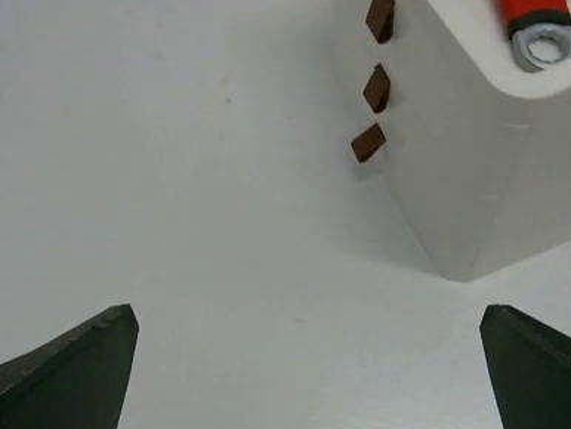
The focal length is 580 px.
Q1. How do the spot at x=5, y=45 and the spot at x=40, y=339 compare, which is closer to the camera? Answer in a sentence.
A1. I'd say the spot at x=40, y=339.

Q2. How far is the spot at x=127, y=125 from where the picture was taken, in cm? Tell me briefly.
A2. Somewhere near 61.2 cm.

Q3. how far away is the spot at x=204, y=99 from the camera in this shot
In cm, please. Answer in a sentence.
A3. The spot at x=204, y=99 sits about 61.5 cm away.

Q4. Which is closest to the camera between the spot at x=164, y=366 and the spot at x=232, y=58? Tell me briefly.
A4. The spot at x=164, y=366, it seems.

